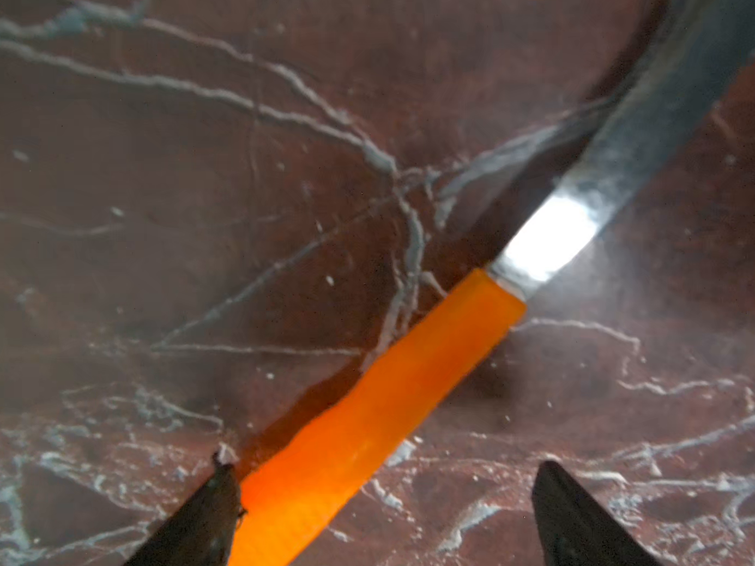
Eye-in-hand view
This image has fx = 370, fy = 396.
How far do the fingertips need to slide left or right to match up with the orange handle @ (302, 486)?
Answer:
left: 21mm
